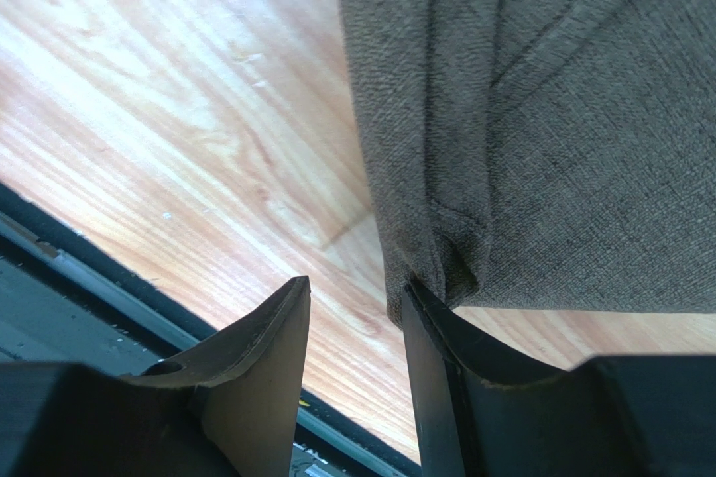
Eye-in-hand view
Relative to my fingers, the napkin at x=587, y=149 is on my right.
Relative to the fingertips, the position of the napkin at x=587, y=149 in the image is higher.
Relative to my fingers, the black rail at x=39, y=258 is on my left.
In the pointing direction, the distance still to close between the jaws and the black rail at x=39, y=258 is 3 centimetres.
